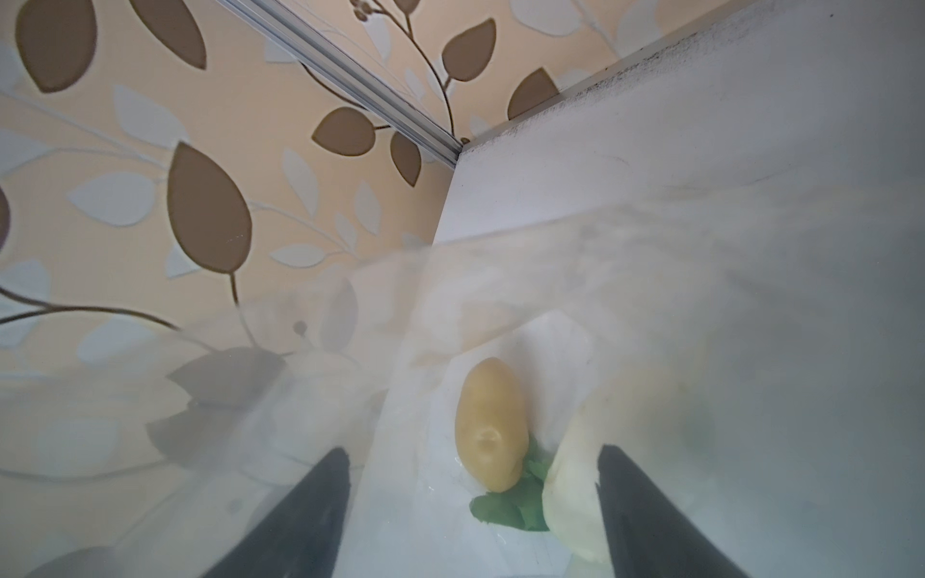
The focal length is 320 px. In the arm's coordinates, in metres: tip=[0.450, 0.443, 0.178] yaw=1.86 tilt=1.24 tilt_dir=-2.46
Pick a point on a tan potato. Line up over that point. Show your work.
Tan potato: at (490, 425)
Where the gripper would land: (685, 489)
Error right in the image ≈ -0.101 m
Error up in the image ≈ 0.040 m
Image right, in the arm's axes = (cos(yaw), sin(yaw)) = (cos(1.86), sin(1.86)) = (-0.285, 0.958)
Image up, in the arm's axes = (-sin(yaw), cos(yaw)) = (-0.958, -0.285)
Move = error right × image right + error up × image up = -0.101 × (-0.285, 0.958) + 0.040 × (-0.958, -0.285) = (-0.010, -0.108) m
Target = tip + move = (0.450, 0.443) + (-0.010, -0.108) = (0.440, 0.335) m
Length of the move = √((-0.010)² + (-0.108)²) = 0.108 m
Already lined up (within 0.02 m)? 0.108 ≥ 0.02, so no
